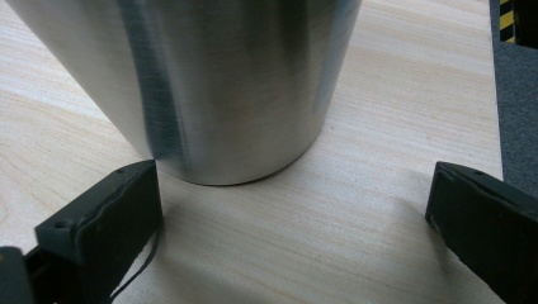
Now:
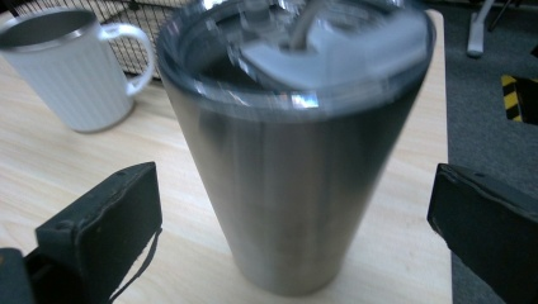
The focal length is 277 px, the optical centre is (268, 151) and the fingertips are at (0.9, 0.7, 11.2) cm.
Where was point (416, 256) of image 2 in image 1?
[443, 119]
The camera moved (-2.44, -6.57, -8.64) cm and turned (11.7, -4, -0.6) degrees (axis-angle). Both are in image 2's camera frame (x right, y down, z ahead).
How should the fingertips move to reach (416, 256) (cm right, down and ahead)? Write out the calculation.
Same point in image 1: (443, 119)
Lens distortion: small
Corrected for the turn = (443, 119) rotated by (-11.7, 4, 0.6) degrees = (471, 178)
Disparity in y = 178 - 256 = -78 px
Pixels from centre = 178 - 151 = 27 px
Depth = (focal length * move down - pixels from centre * move ahead) / disparity = (277 * (-6.57) - 27 * (-8.64)) / (-78) = (-1819.89 - (-233.28)) / (-78) = -1586.61 / (-78) = 20.3 cm
Right of the camera = (x - centre x) * depth / focal length = (416 - 268) * 20.3 / 277 = 10.8 cm
Down from the camera = (y - centre y) * depth / focal length = (256 - 151) * 20.3 / 277 = 7.7 cm
Offset = (right, down, depth) - fingertips = (10.8, 7.7, 20.3) - (0.9, 0.7, 11.2) = (9.9, 7.0, 9.1) cm
Between the fingers? no
